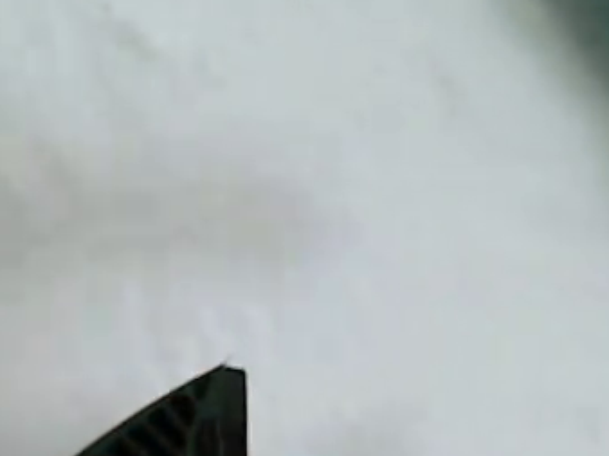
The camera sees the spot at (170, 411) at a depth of 4.5 in.
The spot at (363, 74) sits 6.6 in from the camera.
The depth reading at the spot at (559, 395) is 7.4 in.
